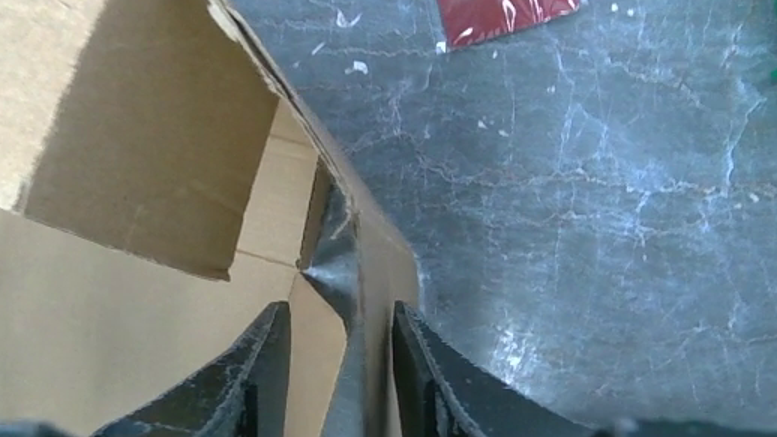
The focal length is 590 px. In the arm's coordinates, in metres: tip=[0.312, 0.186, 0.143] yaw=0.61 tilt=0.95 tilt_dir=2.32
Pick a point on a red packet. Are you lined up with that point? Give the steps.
Red packet: at (482, 5)
Where the gripper would land if lowered vertically: (393, 299)
Offset right in the picture ≈ 0.043 m
Offset up in the picture ≈ 0.136 m
Picture right, in the arm's axes = (cos(yaw), sin(yaw)) = (cos(0.61), sin(0.61)) = (0.820, 0.573)
Picture up, in the arm's axes = (-sin(yaw), cos(yaw)) = (-0.573, 0.820)
Move = offset right · picture right + offset up · picture up = 0.043 · (0.820, 0.573) + 0.136 · (-0.573, 0.820) = (-0.043, 0.136) m
New position = tip + move = (0.312, 0.186) + (-0.043, 0.136) = (0.269, 0.322) m
Length of the move = √((-0.043)² + 0.136²) = 0.143 m
Lined up (within 0.02 m)? 0.143 ≥ 0.02, so no
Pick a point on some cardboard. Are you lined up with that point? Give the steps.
Cardboard: at (2, 147)
Where the gripper would land if lowered vertically: (393, 299)
Offset right in the picture ≈ -0.071 m
Offset up in the picture ≈ 0.040 m
Picture right, in the arm's axes = (cos(yaw), sin(yaw)) = (cos(0.61), sin(0.61)) = (0.820, 0.573)
Picture up, in the arm's axes = (-sin(yaw), cos(yaw)) = (-0.573, 0.820)
Move = offset right · picture right + offset up · picture up = -0.071 · (0.820, 0.573) + 0.040 · (-0.573, 0.820) = (-0.081, -0.008) m
New position = tip + move = (0.312, 0.186) + (-0.081, -0.008) = (0.231, 0.178) m
Length of the move = √((-0.081)² + (-0.008)²) = 0.081 m
Lined up (within 0.02 m)? 0.081 ≥ 0.02, so no
